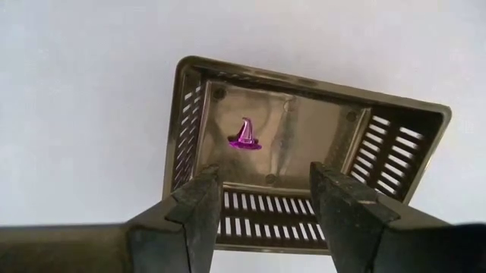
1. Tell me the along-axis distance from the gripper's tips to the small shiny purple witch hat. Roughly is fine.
Approx. 71 millimetres
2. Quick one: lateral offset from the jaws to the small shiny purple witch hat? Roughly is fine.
Left by 10 millimetres
